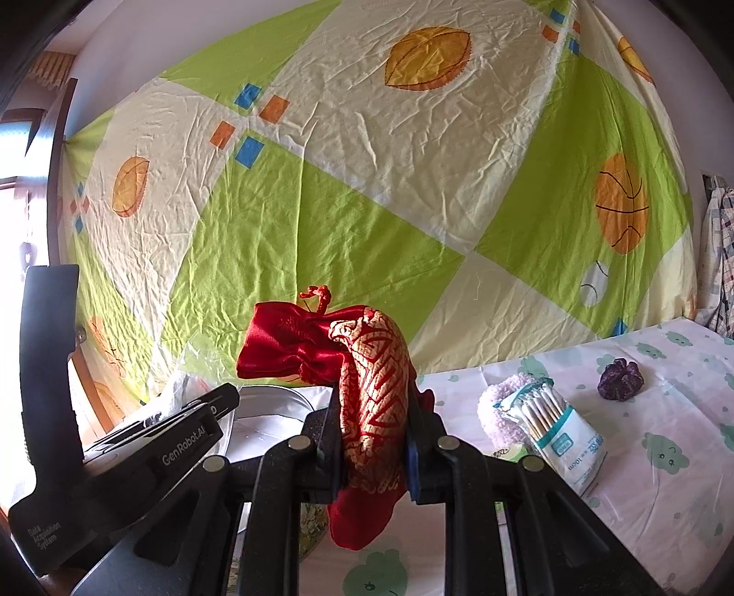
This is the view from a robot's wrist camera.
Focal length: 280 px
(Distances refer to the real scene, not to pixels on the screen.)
Tell me how far it is between the spot at (171, 411) and the spot at (434, 471). Tell me briefly. -> Looks like 6.1 inches.
How far away does the spot at (402, 99) sit from the point where this was shot? Tell me briefly. -> Depth: 11.2 inches.
Give the depth of the spot at (434, 471) relative to the camera. Answer in a sentence. -> The depth is 2.8 inches.
Estimate the camera's range to the spot at (171, 411). Tell me briefly. -> Close to 5.3 inches.
Depth reading at the spot at (494, 269)? Tell me briefly. -> Approximately 14.1 inches.
